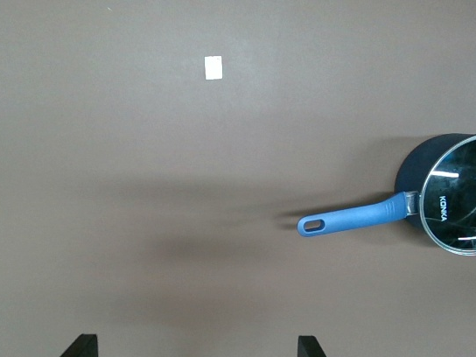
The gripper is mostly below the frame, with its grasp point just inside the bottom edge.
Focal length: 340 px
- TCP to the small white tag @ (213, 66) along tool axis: 34.6 cm
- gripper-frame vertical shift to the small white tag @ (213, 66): 24.5 cm up
